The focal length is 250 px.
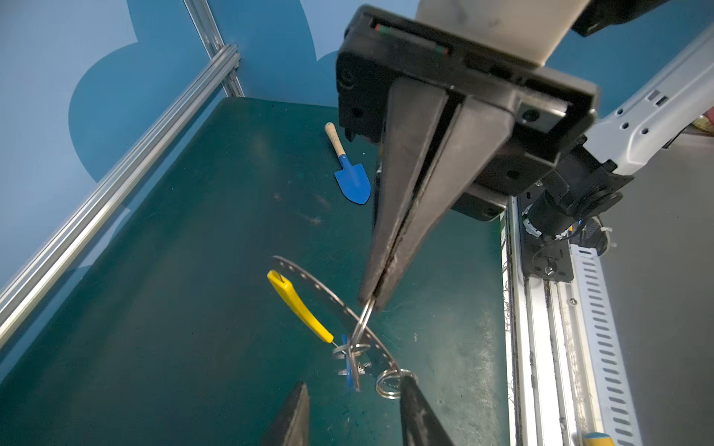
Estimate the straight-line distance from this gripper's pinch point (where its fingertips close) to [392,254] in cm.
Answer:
4.7

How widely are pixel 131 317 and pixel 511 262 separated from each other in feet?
2.023

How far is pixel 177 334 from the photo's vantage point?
377mm

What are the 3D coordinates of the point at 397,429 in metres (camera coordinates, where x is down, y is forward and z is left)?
(0.222, 0.311, -0.056)

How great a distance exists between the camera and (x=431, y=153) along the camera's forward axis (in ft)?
0.331

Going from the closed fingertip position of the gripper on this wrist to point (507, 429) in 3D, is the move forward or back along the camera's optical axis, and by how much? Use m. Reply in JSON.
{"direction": "forward", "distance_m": 0.212}

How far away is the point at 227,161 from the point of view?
548mm

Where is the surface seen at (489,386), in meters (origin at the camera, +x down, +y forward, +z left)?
(0.183, 0.329, -0.180)

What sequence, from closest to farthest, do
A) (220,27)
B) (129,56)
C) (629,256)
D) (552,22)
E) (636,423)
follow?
1. (552,22)
2. (636,423)
3. (629,256)
4. (129,56)
5. (220,27)

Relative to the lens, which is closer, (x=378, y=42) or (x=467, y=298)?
(x=378, y=42)

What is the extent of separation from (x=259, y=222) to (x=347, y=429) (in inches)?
13.40

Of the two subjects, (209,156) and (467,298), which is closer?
(467,298)

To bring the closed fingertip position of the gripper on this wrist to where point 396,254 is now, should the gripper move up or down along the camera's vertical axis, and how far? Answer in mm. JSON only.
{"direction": "up", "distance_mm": 45}

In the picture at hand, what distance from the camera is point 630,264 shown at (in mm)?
401

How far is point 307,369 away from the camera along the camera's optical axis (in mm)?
348

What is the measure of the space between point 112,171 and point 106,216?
82 millimetres

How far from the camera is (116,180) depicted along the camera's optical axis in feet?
1.447

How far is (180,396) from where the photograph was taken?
339mm

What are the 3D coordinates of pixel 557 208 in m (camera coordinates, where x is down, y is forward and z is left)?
(-0.042, 0.367, -0.302)

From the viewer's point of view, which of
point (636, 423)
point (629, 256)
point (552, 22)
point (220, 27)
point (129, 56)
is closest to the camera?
point (552, 22)

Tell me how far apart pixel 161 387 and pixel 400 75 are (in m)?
0.452

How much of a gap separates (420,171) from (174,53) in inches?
26.01

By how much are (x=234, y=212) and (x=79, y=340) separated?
0.944 feet

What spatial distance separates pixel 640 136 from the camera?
11.18 inches

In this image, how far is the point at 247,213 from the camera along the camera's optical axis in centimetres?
47.9

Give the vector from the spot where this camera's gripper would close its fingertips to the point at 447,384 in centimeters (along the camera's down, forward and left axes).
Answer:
(13.1, 23.7, -12.6)
